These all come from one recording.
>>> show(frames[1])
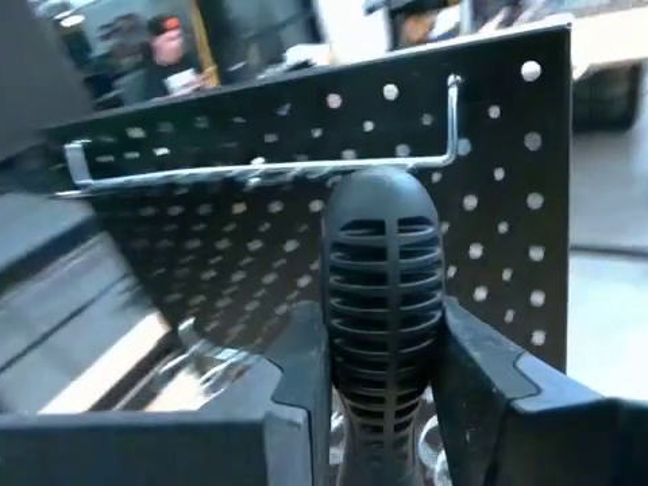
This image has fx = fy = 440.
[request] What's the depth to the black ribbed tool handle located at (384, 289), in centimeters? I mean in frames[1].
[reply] 8.4 cm.
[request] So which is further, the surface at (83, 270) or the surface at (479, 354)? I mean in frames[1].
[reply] The surface at (83, 270).
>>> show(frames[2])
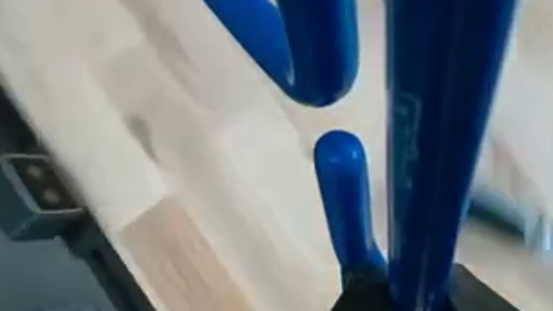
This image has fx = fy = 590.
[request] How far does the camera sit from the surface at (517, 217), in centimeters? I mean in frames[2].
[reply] 31.4 cm.
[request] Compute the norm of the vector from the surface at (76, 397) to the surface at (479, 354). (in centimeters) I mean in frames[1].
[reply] 81.2 cm.
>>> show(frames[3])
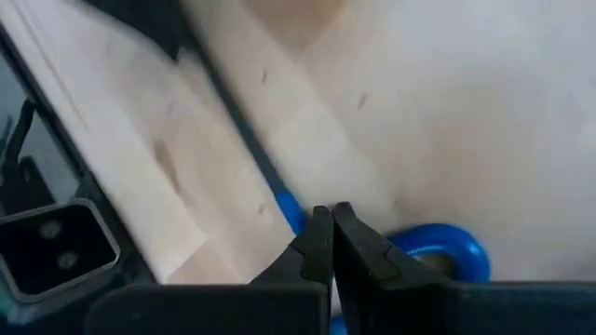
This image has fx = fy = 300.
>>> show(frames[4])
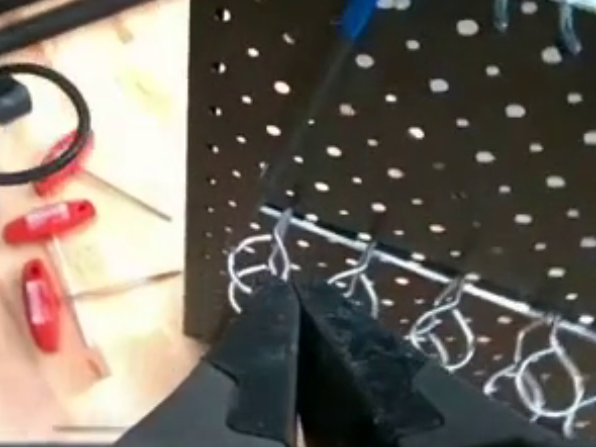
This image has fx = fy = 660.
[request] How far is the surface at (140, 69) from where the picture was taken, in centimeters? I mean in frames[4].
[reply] 63.8 cm.
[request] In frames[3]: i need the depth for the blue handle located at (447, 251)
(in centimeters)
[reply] 9.1 cm.
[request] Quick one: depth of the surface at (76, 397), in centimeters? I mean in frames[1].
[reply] 72.0 cm.
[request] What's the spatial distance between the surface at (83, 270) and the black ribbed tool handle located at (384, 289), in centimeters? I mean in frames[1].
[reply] 110.3 cm.
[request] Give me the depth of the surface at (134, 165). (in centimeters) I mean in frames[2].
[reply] 39.5 cm.
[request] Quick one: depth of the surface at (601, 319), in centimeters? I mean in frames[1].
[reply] 150.9 cm.
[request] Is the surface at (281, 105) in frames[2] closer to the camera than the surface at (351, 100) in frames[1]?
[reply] No.
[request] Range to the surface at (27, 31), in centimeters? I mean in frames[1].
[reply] 277.3 cm.
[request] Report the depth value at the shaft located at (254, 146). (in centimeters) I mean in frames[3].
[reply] 12.0 cm.
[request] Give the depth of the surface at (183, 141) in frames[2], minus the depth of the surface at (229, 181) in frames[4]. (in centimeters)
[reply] 8.8 cm.
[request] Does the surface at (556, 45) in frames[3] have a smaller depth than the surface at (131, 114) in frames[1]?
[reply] Yes.
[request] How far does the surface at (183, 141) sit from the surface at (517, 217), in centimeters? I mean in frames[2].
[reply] 21.3 cm.
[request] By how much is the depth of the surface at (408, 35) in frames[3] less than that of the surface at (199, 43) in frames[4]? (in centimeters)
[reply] 14.6 cm.
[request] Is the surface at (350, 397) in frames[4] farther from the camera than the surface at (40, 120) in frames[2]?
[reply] No.
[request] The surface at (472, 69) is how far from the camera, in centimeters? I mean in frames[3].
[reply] 8.1 cm.
